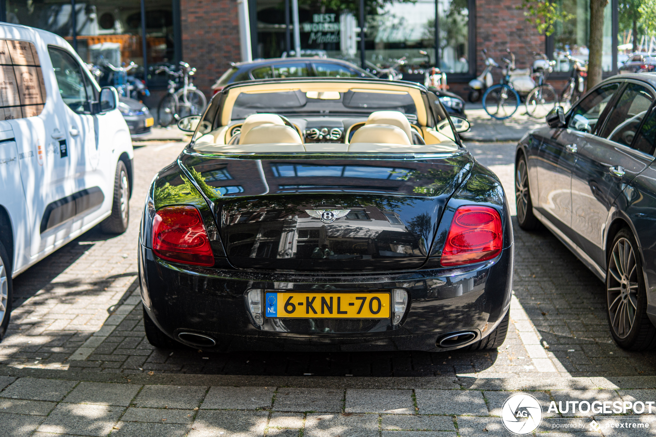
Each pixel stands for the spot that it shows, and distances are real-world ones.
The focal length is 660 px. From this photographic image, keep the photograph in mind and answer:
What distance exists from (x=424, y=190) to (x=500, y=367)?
1062mm

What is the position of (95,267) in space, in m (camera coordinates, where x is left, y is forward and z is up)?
(1.87, 5.27, -0.39)

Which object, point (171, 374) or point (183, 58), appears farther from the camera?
point (183, 58)

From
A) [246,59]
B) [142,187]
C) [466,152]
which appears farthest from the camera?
[246,59]

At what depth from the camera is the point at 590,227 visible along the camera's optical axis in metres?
4.17

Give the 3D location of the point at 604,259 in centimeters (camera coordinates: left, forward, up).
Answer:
(-164, 391, -25)

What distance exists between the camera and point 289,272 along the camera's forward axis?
9.37 ft

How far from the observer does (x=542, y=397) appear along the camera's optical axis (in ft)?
9.26

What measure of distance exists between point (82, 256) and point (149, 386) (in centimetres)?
296

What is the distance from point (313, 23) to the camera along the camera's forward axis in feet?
59.1

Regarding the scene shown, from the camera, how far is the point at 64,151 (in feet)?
16.1

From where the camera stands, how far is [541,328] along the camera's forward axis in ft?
12.8

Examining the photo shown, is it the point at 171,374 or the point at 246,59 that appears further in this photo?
the point at 246,59

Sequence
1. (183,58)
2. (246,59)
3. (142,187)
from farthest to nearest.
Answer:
(183,58), (246,59), (142,187)

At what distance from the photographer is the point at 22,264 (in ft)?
13.8

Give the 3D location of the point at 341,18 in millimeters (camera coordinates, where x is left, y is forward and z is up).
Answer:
(-376, 17906, 5459)

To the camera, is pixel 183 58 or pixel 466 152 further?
pixel 183 58

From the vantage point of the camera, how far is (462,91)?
58.5 feet

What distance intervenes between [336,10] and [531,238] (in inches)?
530

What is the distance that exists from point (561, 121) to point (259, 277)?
3158mm

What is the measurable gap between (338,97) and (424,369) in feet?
8.34

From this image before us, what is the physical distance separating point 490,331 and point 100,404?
1768 millimetres

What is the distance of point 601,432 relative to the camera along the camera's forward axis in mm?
2525
